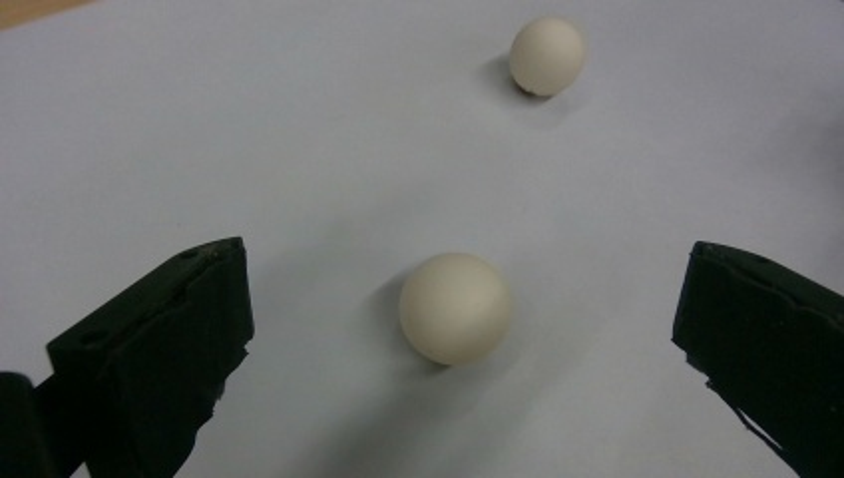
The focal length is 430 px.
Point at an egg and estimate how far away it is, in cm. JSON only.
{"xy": [454, 303], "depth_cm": 14.1}
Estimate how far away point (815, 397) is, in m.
0.06
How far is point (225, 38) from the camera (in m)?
0.24
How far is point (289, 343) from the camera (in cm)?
16.3
